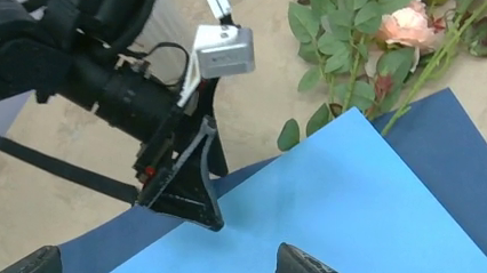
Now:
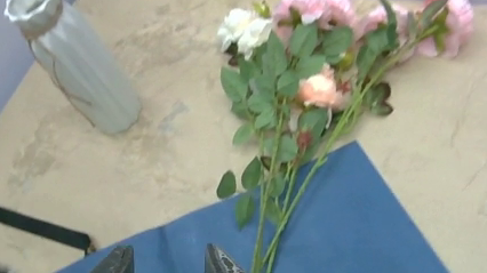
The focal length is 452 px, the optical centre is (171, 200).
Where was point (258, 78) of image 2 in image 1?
[333, 14]
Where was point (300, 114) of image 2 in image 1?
[380, 57]
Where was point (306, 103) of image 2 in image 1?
[389, 41]
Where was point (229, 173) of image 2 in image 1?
[291, 121]
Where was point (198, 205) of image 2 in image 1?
[256, 158]
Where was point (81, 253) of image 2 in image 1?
[128, 205]
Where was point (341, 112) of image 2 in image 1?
[431, 54]
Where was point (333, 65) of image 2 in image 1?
out of view
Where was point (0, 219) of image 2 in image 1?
[49, 169]
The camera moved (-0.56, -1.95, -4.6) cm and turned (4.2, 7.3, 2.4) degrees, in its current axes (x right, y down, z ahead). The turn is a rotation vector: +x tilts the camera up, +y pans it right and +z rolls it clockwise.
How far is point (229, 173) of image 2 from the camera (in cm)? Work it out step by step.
Match in image 1: (291, 121)
Lens distortion: small
With the camera's turn undone = (291, 121) rotated by (-4.2, -7.3, -2.4) degrees = (228, 153)
Parallax in y = 153 − 173 = -20 px
Pixels from centre = 153 − 200 = -47 px
Depth = (focal length × move down − pixels from centre × move ahead) ÷ parallax = (452 × (-1.95) − (-47) × (-4.6)) ÷ (-20) = (-881.4 − 216.2) ÷ (-20) = -1097.6 ÷ (-20) = 54.9 cm
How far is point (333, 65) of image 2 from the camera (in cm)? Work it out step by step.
Match in image 1: out of view, so can't triangulate
Estimated depth ≈ 59.3 cm
